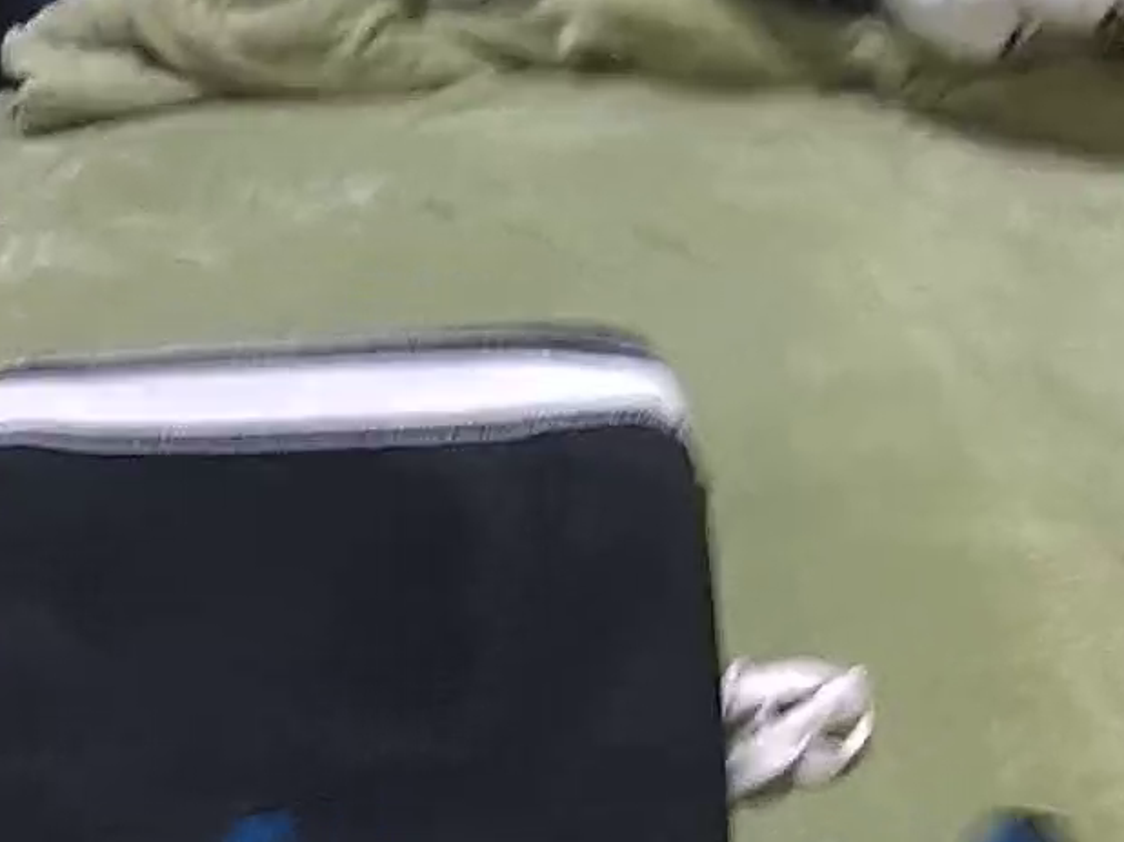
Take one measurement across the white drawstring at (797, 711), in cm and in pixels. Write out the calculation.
Real span ≈ 4.4 cm
Edge pixels: (793, 658), (803, 789)
Span in the image = √((803 − 793)² + (789 − 658)²) = 131 px
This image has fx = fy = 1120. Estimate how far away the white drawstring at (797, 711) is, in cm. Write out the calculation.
Depth = focal length × real span ÷ span in the image = 1120 × 4.4 ÷ 131 = 37.6 cm
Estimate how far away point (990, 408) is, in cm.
49.4
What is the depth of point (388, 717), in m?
0.318
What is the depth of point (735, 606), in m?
0.406
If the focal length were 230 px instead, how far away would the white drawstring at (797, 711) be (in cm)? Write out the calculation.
Depth = focal length × real span ÷ span in the image = 230 × 4.4 ÷ 131 = 7.7 cm
